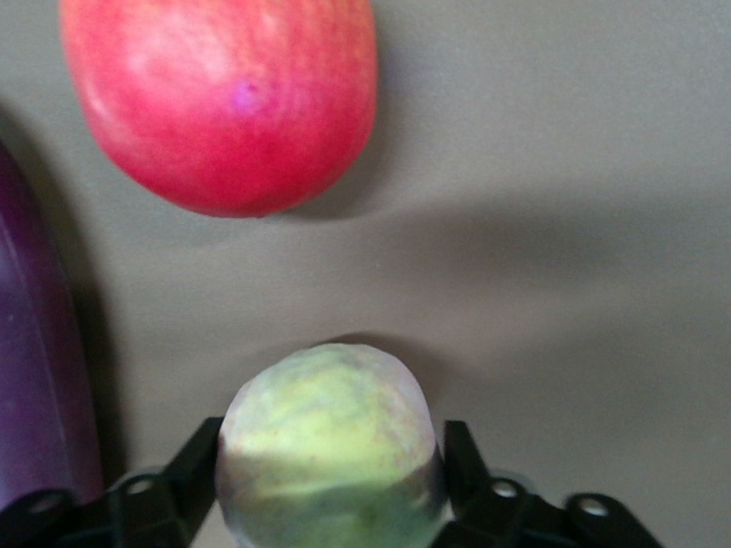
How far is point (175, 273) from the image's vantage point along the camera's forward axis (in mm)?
173

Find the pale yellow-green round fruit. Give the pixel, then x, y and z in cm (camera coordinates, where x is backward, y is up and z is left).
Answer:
(329, 452), at (-11.8, -4.7, 1.0)

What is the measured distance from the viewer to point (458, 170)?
154mm

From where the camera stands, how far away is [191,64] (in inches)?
3.41

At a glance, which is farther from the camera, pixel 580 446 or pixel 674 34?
pixel 580 446

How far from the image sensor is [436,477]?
12.9 cm

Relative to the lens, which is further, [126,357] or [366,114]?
[126,357]

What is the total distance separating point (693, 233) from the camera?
0.15 meters

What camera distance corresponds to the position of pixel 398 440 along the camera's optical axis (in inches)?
4.88

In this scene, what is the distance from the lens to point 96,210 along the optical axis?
0.17m

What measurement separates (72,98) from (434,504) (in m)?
0.19

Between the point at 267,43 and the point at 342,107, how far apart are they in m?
0.02

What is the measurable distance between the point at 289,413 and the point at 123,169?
0.252 ft

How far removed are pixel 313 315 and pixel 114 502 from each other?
86mm

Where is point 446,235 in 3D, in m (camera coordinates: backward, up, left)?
(-0.160, 0.014, -0.028)

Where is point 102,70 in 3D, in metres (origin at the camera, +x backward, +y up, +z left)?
(-0.090, 0.042, 0.055)

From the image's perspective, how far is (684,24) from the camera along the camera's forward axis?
5.45 inches
